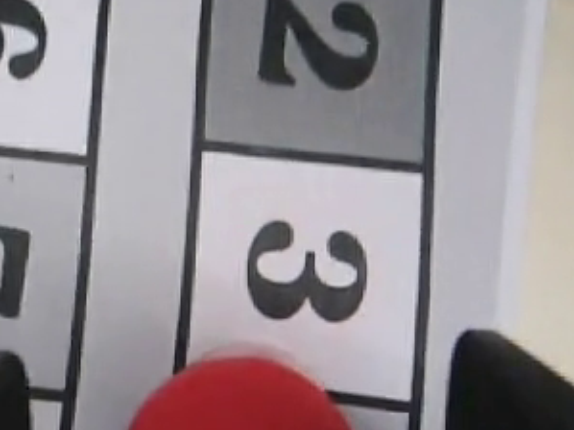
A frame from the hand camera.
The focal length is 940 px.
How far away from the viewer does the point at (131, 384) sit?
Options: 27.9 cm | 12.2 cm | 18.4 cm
18.4 cm
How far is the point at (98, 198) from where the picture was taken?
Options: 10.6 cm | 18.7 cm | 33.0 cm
18.7 cm
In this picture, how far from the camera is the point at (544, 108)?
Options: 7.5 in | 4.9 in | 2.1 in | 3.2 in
7.5 in
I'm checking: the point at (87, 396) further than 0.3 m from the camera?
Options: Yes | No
No
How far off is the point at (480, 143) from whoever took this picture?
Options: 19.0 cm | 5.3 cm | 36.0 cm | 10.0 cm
19.0 cm
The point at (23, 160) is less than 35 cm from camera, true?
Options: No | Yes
Yes
